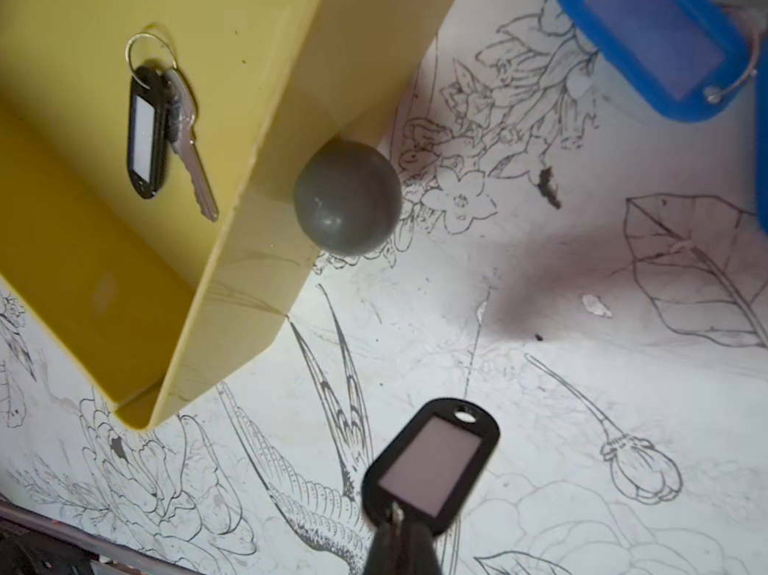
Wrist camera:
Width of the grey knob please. 2.7 cm
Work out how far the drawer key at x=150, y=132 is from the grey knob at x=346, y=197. 11.3 cm
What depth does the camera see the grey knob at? 12.2 cm
